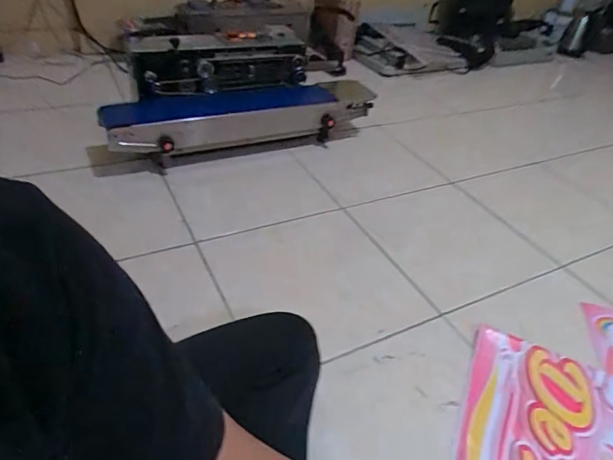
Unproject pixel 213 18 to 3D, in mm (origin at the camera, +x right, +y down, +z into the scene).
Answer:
(-335, -764, 1613)

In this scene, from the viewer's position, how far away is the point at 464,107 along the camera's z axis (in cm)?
222.5

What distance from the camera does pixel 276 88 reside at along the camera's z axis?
1.42 meters

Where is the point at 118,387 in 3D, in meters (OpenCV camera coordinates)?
(-0.131, 0.109, 0.310)

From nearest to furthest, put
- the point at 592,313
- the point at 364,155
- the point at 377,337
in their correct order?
1. the point at 377,337
2. the point at 592,313
3. the point at 364,155

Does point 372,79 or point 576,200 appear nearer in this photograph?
point 576,200

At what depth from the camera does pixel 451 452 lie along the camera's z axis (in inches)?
27.92

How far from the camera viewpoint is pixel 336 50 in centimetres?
219.7

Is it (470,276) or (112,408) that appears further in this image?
(470,276)

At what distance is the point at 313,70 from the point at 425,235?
2.461ft

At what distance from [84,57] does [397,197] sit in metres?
1.49

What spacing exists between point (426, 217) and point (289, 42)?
0.74 meters

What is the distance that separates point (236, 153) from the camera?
1324 millimetres

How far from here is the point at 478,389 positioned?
80.0cm

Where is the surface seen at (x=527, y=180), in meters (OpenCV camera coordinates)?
(0.716, -0.160, 1.444)

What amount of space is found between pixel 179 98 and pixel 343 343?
92.7cm

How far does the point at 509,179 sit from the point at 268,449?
1.34 metres

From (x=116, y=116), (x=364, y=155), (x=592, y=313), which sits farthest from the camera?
(x=364, y=155)

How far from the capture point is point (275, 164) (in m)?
1.36

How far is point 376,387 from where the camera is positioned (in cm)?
78.6

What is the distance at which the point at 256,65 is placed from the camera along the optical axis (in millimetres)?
1392

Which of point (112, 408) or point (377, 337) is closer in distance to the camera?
point (112, 408)

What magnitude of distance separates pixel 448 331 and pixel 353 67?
1.68 meters
